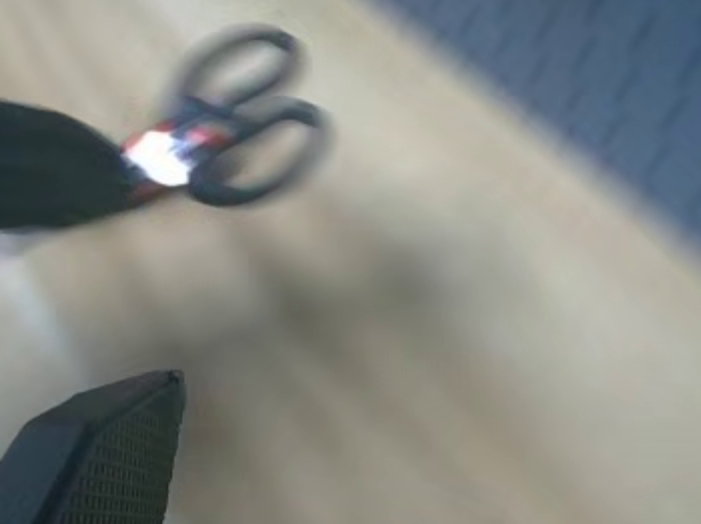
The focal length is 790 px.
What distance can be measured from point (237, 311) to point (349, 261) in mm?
51

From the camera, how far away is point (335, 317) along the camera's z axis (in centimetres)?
31.7

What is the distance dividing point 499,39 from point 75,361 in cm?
24.3

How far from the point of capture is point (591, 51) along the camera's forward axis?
1.095ft

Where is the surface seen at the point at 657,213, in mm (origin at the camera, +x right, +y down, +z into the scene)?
(132, -21, 339)

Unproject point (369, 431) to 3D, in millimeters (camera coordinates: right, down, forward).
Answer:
(7, 62, 286)

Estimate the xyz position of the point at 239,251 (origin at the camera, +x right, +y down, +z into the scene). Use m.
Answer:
(-0.047, -0.004, 0.342)

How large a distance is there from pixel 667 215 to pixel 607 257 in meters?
0.04

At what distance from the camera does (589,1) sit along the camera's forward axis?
12.66 inches

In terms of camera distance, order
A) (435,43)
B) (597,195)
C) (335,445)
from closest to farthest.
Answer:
1. (335,445)
2. (597,195)
3. (435,43)

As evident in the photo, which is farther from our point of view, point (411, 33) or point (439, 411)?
point (411, 33)

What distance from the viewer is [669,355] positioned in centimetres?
29.6

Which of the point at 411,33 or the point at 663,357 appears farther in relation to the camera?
the point at 411,33

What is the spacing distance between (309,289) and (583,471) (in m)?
0.13

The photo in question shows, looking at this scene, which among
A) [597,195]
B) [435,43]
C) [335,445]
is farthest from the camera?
[435,43]

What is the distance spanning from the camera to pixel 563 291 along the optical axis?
318 millimetres

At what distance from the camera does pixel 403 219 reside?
34.8cm

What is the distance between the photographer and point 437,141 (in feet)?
1.24

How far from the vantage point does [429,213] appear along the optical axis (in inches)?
13.76

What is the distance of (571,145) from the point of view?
368 mm

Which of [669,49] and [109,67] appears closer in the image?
[669,49]

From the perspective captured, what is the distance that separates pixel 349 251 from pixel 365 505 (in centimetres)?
11.3

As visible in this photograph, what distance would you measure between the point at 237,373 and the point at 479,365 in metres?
0.09
